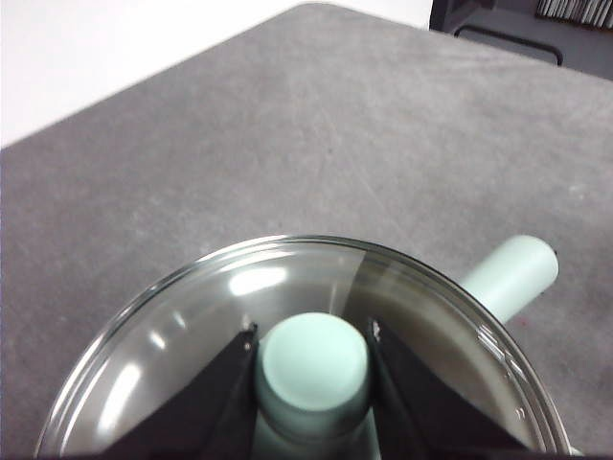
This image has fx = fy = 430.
### I'm about to grab the round green lid knob at <311, 368>. How wide is it?
Best guess: 25 millimeters.

